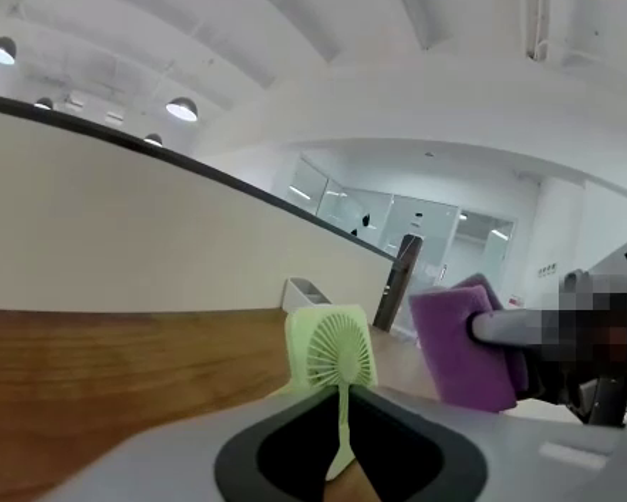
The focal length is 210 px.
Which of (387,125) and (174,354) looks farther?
(387,125)

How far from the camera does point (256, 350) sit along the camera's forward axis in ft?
1.11

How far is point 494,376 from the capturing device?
105 millimetres

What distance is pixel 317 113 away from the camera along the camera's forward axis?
275.3 cm

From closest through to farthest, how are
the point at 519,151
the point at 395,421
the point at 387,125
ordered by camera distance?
the point at 395,421 → the point at 519,151 → the point at 387,125

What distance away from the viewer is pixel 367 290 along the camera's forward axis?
3.312ft

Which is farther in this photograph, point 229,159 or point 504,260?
point 229,159

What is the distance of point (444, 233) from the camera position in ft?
10.55

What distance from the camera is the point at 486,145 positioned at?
1.37 meters

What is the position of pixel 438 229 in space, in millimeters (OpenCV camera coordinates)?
(2109, -417, 3284)

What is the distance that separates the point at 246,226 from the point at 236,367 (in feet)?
0.94

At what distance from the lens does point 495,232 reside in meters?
2.83

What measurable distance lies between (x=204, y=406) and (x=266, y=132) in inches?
155.18

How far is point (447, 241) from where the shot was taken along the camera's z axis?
315.8 centimetres

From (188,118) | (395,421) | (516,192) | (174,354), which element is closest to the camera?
(395,421)

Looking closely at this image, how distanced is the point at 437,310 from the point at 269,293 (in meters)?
0.46

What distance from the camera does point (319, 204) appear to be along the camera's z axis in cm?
445.7

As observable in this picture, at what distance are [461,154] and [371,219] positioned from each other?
2523 mm

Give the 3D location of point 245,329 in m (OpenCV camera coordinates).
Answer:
(-0.139, 0.151, 0.406)

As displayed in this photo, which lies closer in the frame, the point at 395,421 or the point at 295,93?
the point at 395,421

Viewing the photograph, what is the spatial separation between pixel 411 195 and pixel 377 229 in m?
0.91

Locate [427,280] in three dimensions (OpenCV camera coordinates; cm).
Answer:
(189.5, 47.1, 323.3)

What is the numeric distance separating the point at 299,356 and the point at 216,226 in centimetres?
33.2
